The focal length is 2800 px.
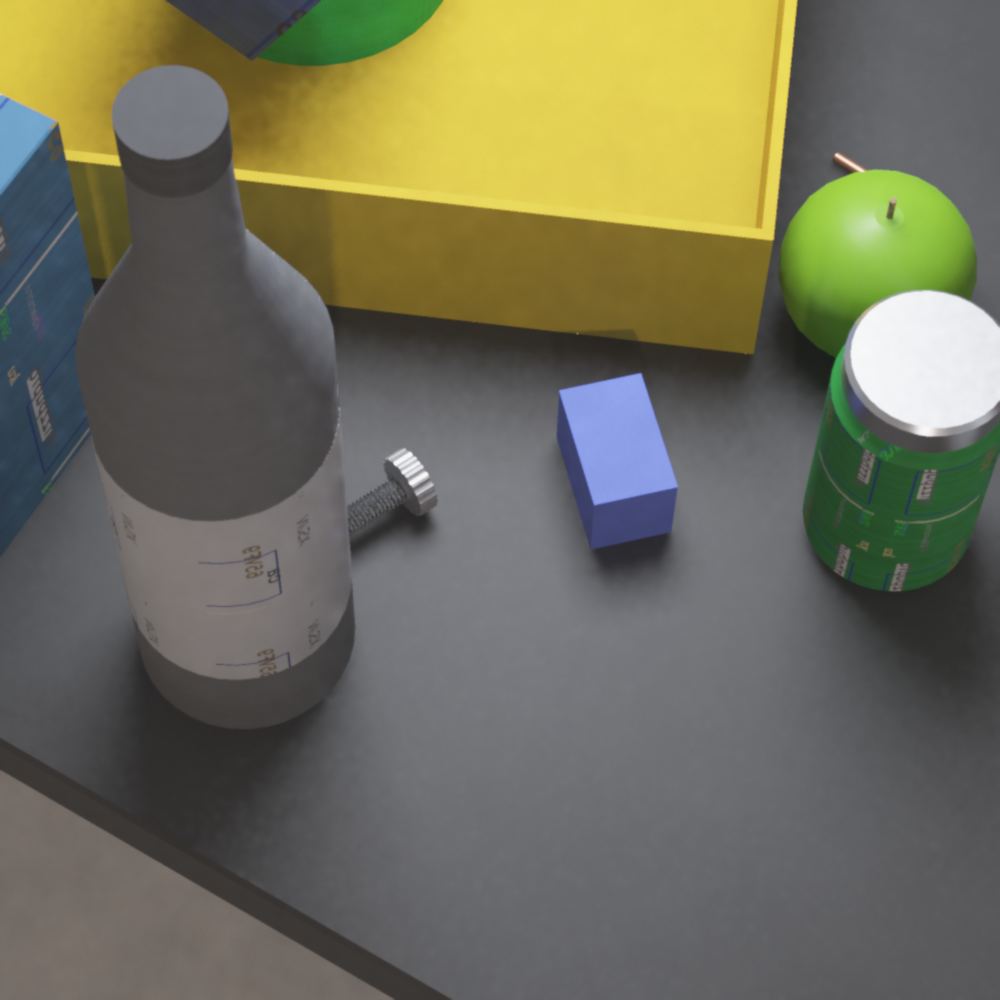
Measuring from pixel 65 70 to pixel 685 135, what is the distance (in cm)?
24.4

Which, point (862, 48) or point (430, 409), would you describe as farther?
point (862, 48)

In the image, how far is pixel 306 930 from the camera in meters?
0.94

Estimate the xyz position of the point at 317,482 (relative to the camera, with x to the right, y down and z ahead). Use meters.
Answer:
(-0.055, -0.005, 0.849)

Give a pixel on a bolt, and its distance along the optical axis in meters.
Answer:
(395, 491), 0.995 meters

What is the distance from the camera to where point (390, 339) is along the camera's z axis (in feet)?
3.42

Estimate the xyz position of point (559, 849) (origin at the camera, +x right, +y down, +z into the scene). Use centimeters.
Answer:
(2.0, 11.8, 94.6)

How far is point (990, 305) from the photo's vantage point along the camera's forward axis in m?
1.05

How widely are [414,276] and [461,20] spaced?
0.14 metres

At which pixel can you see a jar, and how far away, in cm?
[906,441], 90.4 cm

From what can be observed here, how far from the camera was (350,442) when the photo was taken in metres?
1.02

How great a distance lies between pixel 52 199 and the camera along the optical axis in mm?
902

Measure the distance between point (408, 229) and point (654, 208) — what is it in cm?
11.6

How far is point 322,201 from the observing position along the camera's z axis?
3.253ft

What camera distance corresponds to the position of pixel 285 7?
100.6cm

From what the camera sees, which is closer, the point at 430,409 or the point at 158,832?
the point at 158,832

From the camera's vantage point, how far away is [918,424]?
35.34 inches

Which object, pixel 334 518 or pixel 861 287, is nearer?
pixel 334 518

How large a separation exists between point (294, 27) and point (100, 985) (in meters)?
0.77
